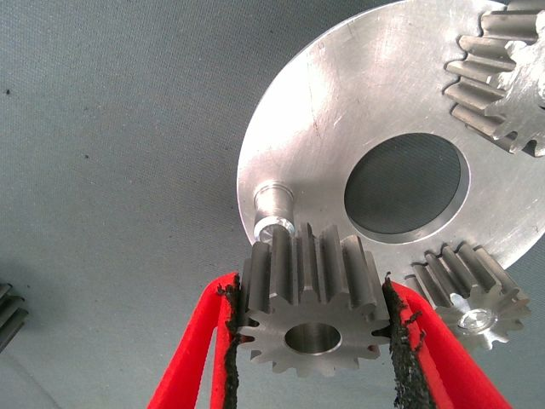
Which one is closer to the lens, the bare short silver peg at column 274, row 214 or the small silver fine-toothed spur gear at column 310, row 311, in this image? -> the small silver fine-toothed spur gear
What's the camera depth reading for pixel column 322, row 319? Report lengths in cm. No need to be exact. -> 8 centimeters
Does pixel column 29, row 156 fall at a range of less than 6 centimeters from the camera? -> no
Please tell me the depth of pixel column 447, row 181 as seen from the camera. Report lengths in cm. No need to be exact. -> 14 centimeters
How far from the camera would you say pixel column 41, row 204 is? Report lengths in cm. No need to be exact. -> 14 centimeters
